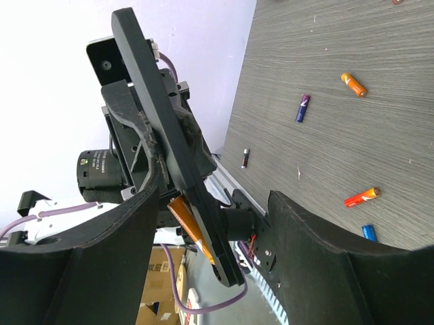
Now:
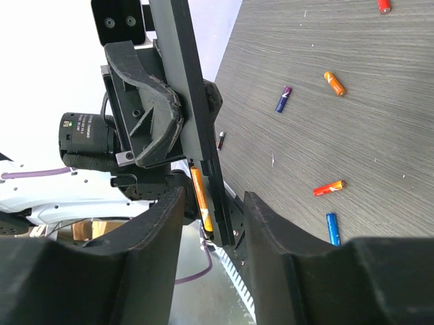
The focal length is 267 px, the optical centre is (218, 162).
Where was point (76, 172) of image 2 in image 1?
[101, 206]
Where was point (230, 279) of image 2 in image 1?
[268, 303]
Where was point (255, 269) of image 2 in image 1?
on the gripper
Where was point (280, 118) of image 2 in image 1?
[301, 128]
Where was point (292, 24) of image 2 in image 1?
[303, 32]
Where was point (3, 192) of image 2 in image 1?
[41, 230]
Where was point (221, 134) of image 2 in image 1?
[245, 151]
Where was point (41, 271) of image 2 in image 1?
on the gripper
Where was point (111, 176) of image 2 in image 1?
hidden
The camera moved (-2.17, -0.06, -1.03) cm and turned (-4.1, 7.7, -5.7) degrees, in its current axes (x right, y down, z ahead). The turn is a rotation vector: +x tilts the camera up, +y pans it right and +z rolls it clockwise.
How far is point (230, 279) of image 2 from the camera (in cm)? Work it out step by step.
In image 1: (268, 303)
Lens distortion: small
Corrected for the turn = (268, 303) rotated by (4.1, -7.7, 5.7) degrees = (218, 280)
Parallax in x = 218 − 230 = -12 px
Pixels from centre = 218 − 218 = 0 px
Depth = (focal length × move right − pixels from centre × move ahead) ÷ parallax = (267 × (-2.17) − 0 × (-1.03)) ÷ (-12) = (-579.39 − 0) ÷ (-12) = -579.39 ÷ (-12) = 48.3 cm
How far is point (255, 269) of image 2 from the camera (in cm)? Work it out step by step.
In image 1: it moves with the camera, so can't triangulate
Estimated depth ≈ 9.8 cm
